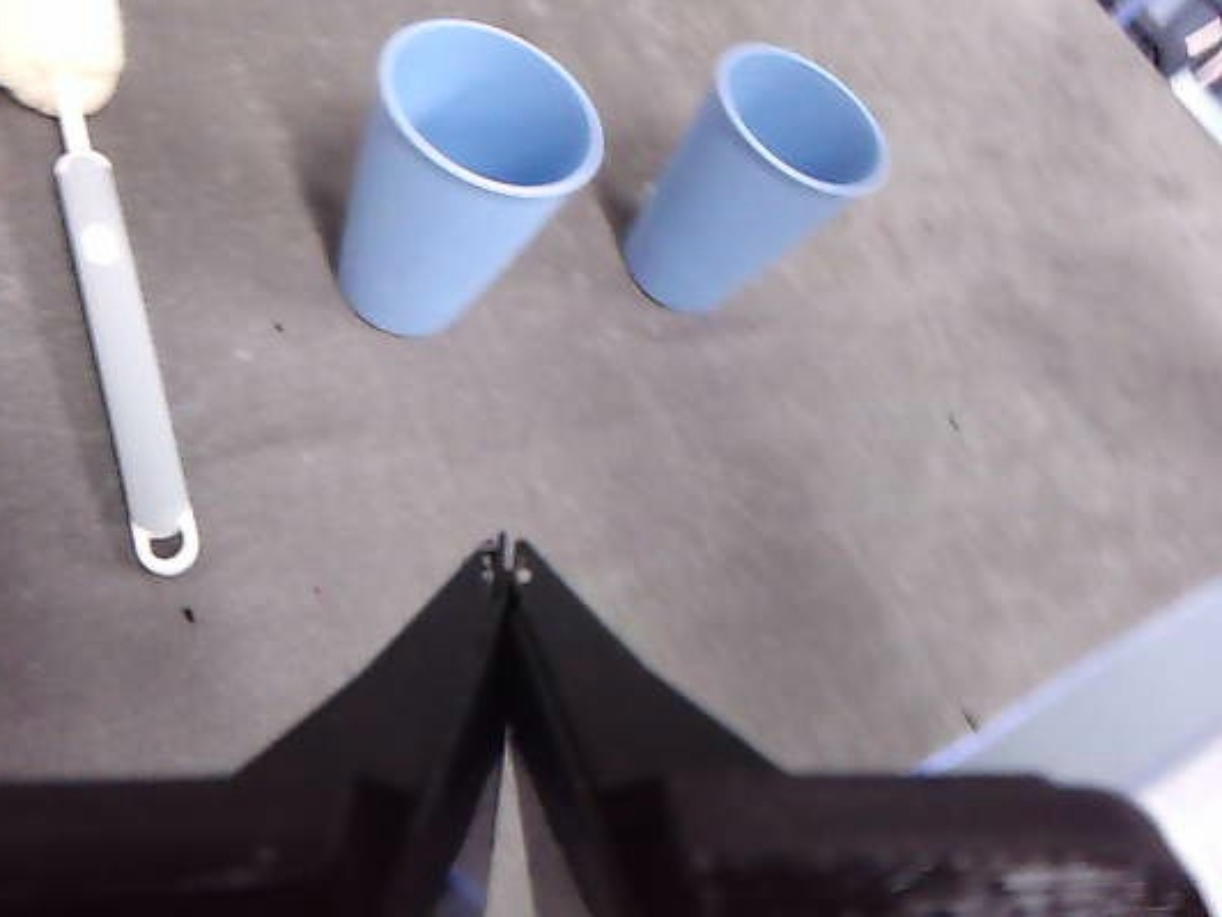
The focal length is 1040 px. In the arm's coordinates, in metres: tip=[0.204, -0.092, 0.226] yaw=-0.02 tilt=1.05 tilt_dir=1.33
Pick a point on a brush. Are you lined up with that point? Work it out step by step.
Brush: at (93, 217)
Spot straight below the gripper: (225, 905)
Error right in the picture ≈ -0.086 m
Error up in the picture ≈ 0.214 m
Picture right, in the arm's axes = (cos(yaw), sin(yaw)) = (cos(-0.02), sin(-0.02)) = (1.000, -0.020)
Picture up, in the arm's axes = (-sin(yaw), cos(yaw)) = (0.020, 1.000)
Move = error right × picture right + error up × picture up = -0.086 × (1.000, -0.020) + 0.214 × (0.020, 1.000) = (-0.082, 0.216) m
New position = tip + move = (0.204, -0.092) + (-0.082, 0.216) = (0.122, 0.124) m
Distance to move = √((-0.082)² + 0.216²) = 0.231 m
Lined up (within 0.02 m)? 0.231 ≥ 0.02, so no
